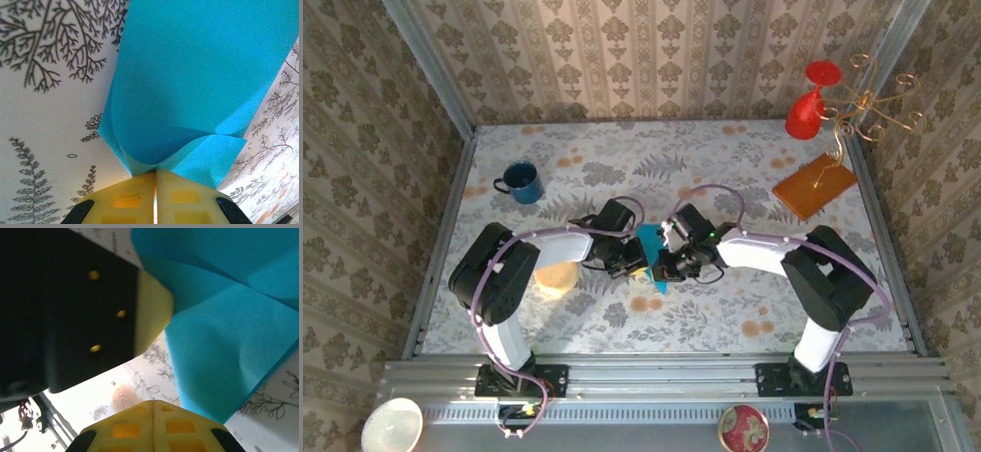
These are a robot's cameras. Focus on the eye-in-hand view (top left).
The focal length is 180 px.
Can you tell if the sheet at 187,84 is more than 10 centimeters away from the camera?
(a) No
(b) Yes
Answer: (a) No
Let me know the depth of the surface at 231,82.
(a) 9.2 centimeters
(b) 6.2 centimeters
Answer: (a) 9.2 centimeters
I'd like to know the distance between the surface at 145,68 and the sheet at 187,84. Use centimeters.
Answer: 2.2 centimeters
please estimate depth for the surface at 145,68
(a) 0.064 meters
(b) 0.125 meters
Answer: (a) 0.064 meters
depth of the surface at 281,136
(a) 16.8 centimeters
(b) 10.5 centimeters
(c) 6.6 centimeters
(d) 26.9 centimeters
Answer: (a) 16.8 centimeters
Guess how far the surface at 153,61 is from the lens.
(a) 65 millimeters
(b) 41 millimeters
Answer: (a) 65 millimeters
